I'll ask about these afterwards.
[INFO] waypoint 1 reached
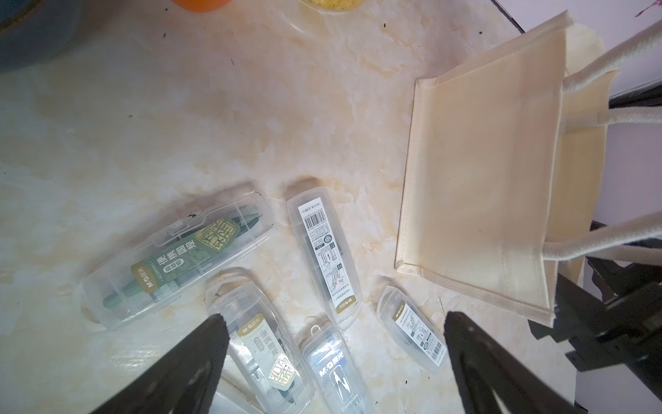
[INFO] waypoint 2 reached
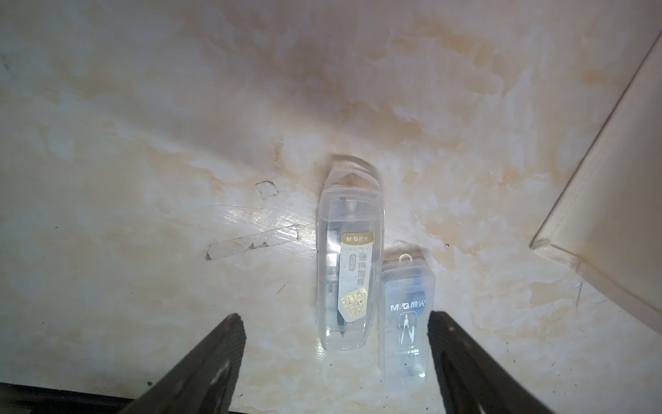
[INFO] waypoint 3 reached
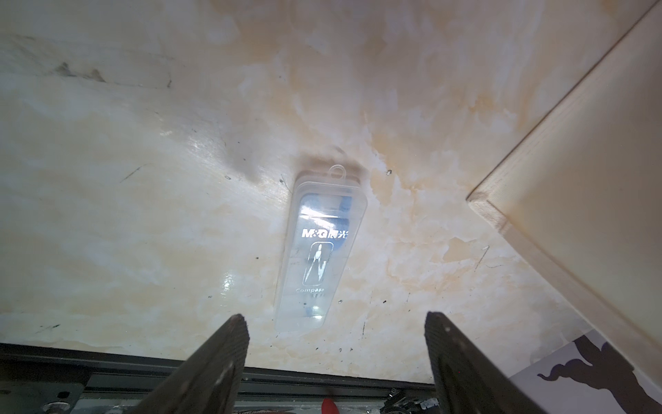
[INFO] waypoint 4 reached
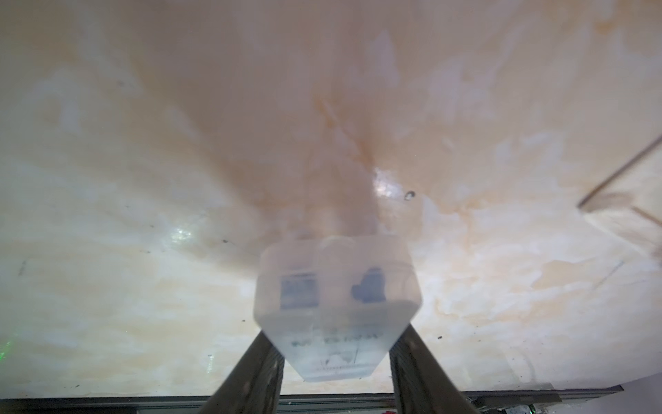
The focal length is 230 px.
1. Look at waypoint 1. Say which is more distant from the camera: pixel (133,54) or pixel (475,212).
Pixel (475,212) is deeper.
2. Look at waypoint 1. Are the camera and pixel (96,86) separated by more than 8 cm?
Yep.
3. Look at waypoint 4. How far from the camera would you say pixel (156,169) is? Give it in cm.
Somewhere near 6.1 cm.
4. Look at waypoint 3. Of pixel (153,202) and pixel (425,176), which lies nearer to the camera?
It looks like pixel (153,202) is nearer.
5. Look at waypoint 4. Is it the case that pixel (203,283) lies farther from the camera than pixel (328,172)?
Yep.
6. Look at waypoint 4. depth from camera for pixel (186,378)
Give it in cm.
16.0 cm from the camera.
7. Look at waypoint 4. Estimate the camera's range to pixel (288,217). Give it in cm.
Looks like 7.5 cm.
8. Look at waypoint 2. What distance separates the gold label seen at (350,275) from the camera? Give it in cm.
Maybe 16.2 cm.
